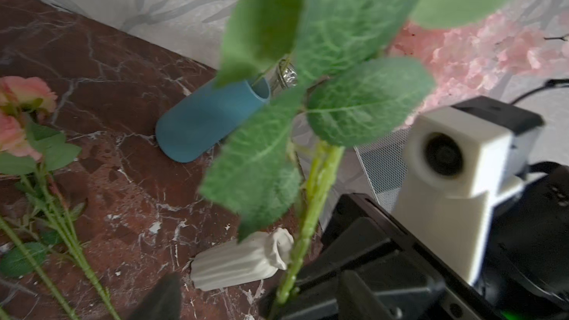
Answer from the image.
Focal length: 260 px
In the camera image, which side of the pink rose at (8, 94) is the gripper on: left or right? Answer: right
is the blue vase left or right of the pink rose in this picture? Answer: right
